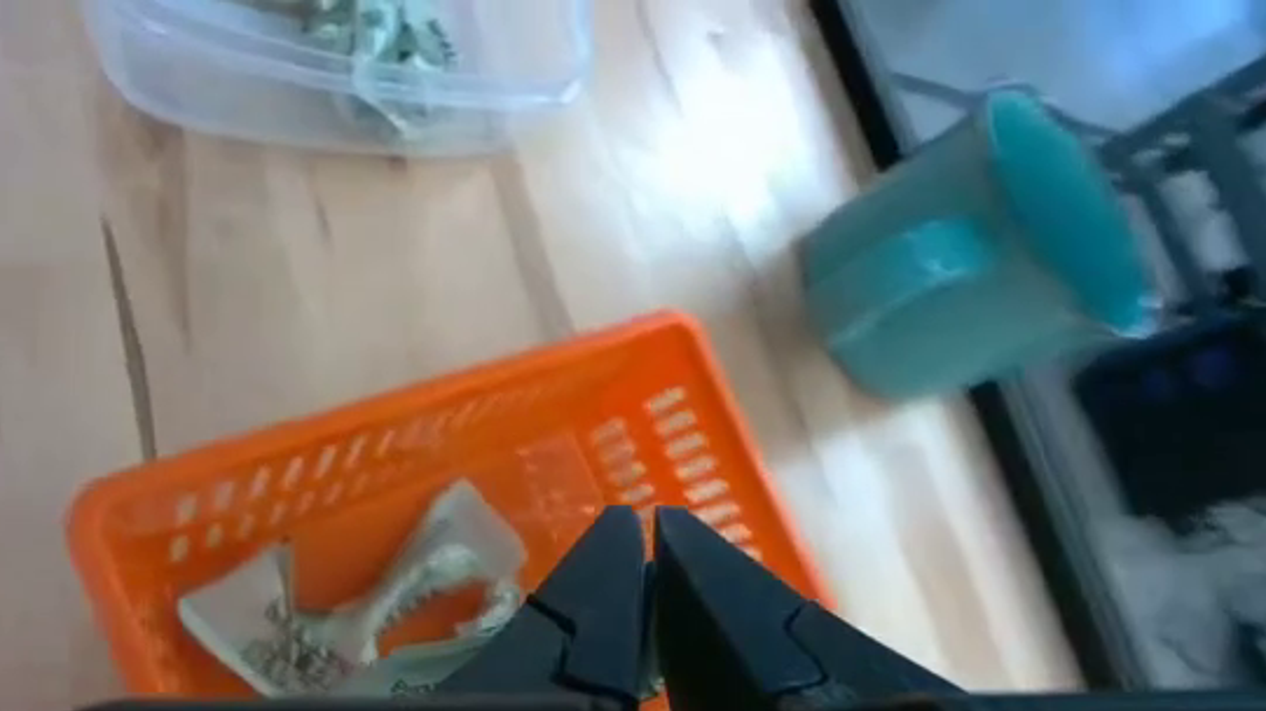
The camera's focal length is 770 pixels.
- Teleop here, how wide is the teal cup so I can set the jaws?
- About 92 mm.
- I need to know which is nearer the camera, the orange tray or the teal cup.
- The orange tray.
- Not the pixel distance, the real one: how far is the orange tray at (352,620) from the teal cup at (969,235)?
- About 234 mm.
